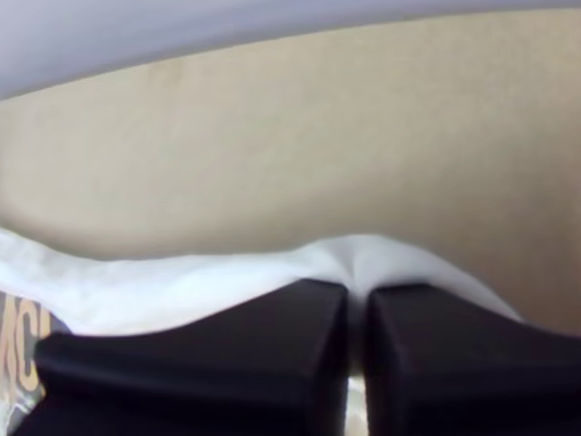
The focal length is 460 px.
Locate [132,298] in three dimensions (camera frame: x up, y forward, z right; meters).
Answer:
(-0.048, 0.250, -0.092)

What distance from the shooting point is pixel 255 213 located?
22.6 centimetres

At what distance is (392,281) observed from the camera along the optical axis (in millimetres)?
90

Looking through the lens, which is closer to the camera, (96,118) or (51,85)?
(96,118)

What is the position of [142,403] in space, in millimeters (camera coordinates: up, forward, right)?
(-19, 42, -15)

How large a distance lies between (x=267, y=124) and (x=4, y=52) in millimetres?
417

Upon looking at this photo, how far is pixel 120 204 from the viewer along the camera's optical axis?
28.4 centimetres

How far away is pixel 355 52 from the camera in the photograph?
0.702ft

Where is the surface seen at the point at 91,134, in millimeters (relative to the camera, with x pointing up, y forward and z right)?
(58, 321, -153)

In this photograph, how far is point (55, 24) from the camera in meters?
0.365

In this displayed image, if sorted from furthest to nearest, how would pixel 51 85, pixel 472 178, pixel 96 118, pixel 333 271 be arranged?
pixel 51 85, pixel 96 118, pixel 472 178, pixel 333 271

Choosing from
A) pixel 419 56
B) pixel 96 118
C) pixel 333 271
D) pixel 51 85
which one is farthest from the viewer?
pixel 51 85

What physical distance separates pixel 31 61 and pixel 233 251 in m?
0.400

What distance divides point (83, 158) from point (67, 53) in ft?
0.562

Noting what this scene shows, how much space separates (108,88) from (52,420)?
12.87 inches

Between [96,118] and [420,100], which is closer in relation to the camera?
[420,100]

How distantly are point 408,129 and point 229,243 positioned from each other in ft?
0.345

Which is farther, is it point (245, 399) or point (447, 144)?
point (447, 144)

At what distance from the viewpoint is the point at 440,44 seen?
191 mm

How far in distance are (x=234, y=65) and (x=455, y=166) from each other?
5.64 inches

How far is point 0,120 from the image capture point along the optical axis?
44.2 cm

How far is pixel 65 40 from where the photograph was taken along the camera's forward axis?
389 millimetres

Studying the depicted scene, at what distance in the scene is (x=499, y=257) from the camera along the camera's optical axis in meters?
0.163
